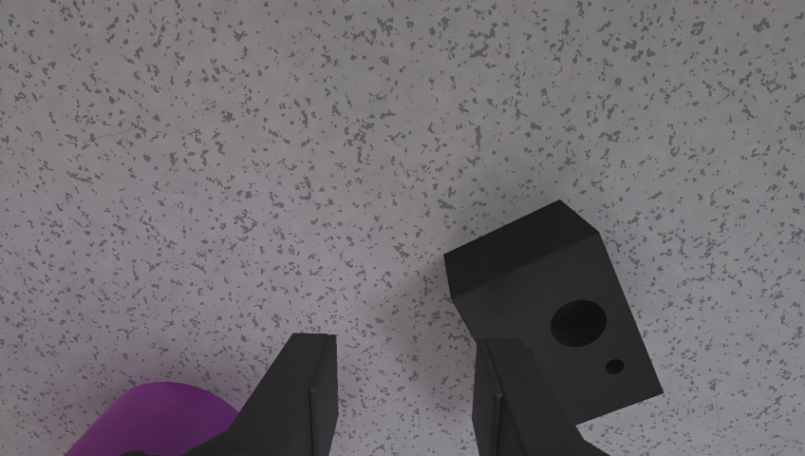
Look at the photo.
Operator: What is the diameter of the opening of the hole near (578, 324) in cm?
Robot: 1.7
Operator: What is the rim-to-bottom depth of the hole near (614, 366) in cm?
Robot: 0.5
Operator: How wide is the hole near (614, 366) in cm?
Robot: 0.6
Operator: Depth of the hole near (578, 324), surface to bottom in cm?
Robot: 1.3
